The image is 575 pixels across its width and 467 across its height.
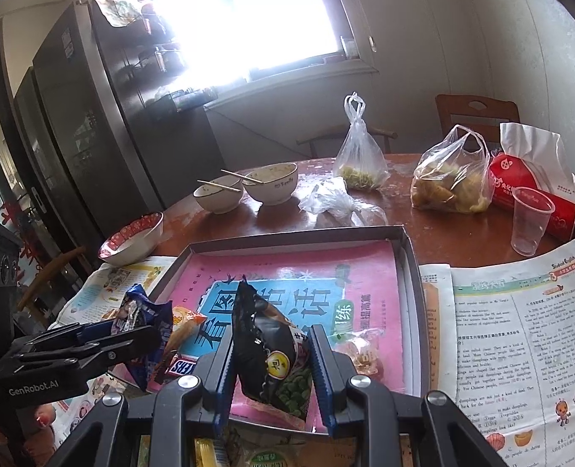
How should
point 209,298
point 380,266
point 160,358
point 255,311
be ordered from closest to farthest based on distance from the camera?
point 255,311, point 160,358, point 380,266, point 209,298

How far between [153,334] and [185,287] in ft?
0.62

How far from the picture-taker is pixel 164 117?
882mm

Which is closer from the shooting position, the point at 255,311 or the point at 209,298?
the point at 255,311

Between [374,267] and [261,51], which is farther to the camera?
[261,51]

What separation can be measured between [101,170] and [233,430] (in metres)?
1.08

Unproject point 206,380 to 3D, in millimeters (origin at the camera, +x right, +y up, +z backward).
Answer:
(-27, -48, -73)

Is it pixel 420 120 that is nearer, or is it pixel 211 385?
pixel 211 385

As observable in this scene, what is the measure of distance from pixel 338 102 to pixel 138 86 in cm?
90.7

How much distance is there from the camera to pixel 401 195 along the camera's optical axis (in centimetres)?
43.1

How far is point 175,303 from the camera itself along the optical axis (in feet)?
1.01

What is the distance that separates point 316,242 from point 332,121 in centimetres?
106.7

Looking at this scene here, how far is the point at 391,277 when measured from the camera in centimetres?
25.1

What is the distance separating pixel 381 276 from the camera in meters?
0.26

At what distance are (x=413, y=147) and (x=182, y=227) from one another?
112.9 cm

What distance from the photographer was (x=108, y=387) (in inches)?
8.42

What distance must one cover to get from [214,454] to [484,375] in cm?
22.7

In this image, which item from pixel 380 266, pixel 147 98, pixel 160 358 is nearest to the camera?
pixel 160 358

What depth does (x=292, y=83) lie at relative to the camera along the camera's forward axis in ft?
3.72

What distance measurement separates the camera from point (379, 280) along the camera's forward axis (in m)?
0.25

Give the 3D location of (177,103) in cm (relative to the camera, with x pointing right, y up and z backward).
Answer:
(-41.9, 52.7, -86.0)

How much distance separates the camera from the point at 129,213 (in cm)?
93.8

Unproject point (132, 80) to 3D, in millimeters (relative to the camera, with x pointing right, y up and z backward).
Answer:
(-608, 648, -777)
